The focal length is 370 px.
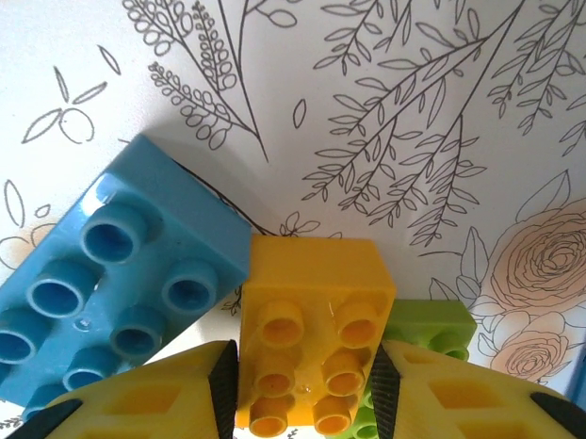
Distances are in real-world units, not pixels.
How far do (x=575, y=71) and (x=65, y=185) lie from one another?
110 mm

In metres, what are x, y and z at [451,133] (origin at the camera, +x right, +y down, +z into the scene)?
(0.035, -0.019, 0.080)

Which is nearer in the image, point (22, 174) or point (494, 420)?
point (494, 420)

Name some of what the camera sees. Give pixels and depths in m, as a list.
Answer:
- light green lego [426,330]: 0.096 m
- orange-yellow lego [313,316]: 0.078 m
- blue lego [116,279]: 0.069 m

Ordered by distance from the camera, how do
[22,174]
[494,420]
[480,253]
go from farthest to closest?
[480,253]
[22,174]
[494,420]

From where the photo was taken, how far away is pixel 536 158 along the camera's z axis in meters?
0.084

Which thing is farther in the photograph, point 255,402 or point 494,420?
point 255,402

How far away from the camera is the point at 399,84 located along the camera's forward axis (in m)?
0.074

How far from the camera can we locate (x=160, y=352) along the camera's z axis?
0.105 meters

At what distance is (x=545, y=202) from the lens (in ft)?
0.297

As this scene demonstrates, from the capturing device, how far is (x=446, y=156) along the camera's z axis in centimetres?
8.2

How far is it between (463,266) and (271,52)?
7.3 cm

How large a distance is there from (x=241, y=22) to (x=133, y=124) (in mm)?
29

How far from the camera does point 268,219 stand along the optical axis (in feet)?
0.284

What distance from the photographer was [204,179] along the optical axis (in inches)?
3.16

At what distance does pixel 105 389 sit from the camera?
66 millimetres

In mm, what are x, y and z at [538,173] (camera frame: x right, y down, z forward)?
(59, -11, 86)

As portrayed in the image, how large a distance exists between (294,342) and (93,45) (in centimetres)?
6.8
